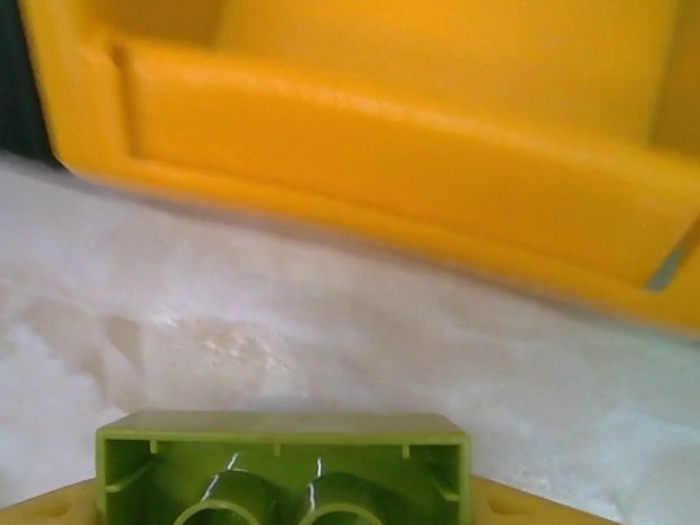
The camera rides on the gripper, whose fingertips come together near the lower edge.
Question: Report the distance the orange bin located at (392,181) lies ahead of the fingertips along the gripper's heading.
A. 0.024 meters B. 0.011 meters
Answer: A

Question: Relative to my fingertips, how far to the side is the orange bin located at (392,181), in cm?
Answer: Right: 1.9 centimeters

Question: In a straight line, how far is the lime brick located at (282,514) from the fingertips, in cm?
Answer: 0.9 centimeters

